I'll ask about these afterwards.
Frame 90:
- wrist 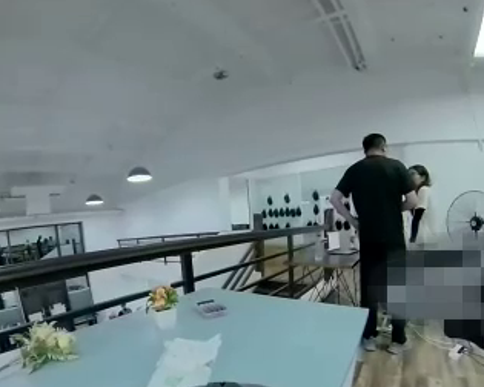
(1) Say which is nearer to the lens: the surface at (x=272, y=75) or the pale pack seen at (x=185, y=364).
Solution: pale pack seen at (x=185, y=364)
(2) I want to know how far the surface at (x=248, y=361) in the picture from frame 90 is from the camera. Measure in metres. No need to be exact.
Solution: 0.4
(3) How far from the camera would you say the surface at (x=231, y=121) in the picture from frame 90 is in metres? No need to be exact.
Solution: 4.5
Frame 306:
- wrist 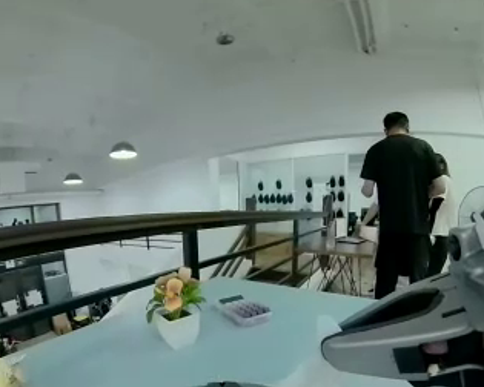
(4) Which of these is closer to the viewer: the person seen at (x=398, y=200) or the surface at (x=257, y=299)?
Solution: surface at (x=257, y=299)
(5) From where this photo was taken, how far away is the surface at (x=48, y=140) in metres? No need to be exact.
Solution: 4.3
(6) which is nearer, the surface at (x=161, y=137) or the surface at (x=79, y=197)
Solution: surface at (x=161, y=137)
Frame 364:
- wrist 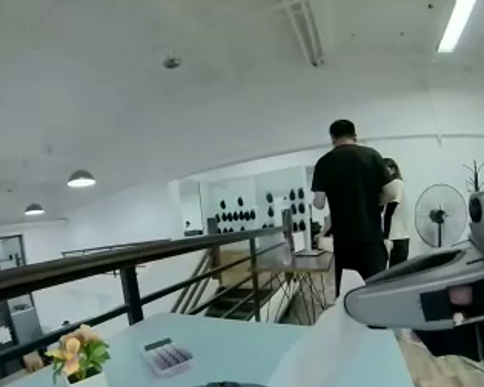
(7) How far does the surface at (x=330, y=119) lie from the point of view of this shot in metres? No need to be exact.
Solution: 3.3
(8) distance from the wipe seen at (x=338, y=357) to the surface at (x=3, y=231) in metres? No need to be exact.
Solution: 7.1
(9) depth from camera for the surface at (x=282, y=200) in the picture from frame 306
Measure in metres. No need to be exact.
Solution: 5.4
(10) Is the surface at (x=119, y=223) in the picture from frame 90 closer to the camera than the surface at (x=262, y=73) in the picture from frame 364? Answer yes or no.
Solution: No.
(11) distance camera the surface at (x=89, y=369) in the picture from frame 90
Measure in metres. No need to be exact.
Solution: 0.4
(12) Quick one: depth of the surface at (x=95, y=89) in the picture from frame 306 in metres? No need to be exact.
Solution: 3.6
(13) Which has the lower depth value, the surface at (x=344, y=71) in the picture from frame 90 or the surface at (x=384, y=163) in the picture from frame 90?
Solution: surface at (x=384, y=163) in the picture from frame 90
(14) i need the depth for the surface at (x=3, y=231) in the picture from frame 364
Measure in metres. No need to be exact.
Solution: 4.1
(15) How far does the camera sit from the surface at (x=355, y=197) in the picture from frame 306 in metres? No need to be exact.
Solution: 4.7
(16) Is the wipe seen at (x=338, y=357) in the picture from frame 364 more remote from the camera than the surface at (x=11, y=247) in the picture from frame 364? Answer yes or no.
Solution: No.
